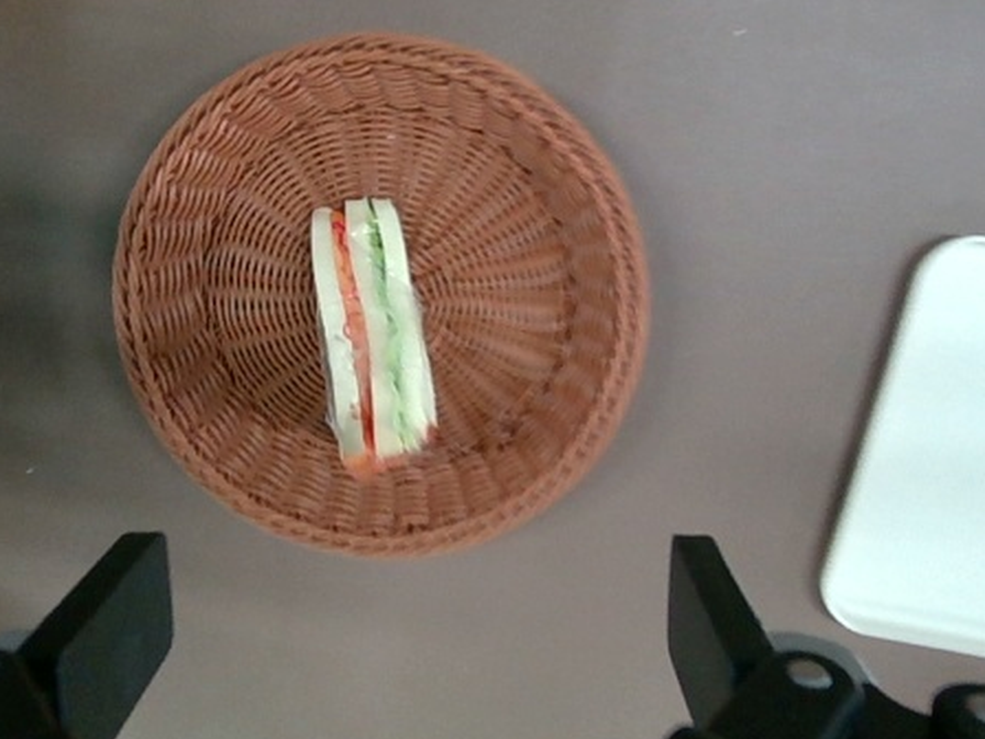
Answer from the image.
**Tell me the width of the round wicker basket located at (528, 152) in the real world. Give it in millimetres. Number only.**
290

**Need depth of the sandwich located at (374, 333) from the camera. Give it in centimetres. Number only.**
44.4

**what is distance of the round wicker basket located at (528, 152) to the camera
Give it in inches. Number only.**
18.7

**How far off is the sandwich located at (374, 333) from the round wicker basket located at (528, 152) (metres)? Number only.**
0.131

